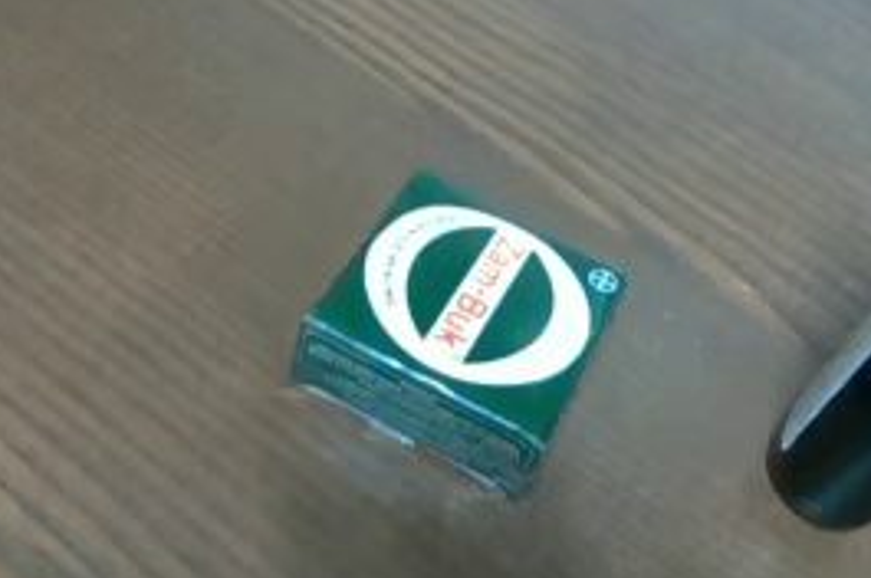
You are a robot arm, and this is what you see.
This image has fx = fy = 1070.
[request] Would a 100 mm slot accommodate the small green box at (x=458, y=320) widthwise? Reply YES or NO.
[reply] YES
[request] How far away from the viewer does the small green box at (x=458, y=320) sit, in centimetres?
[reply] 25.1 cm
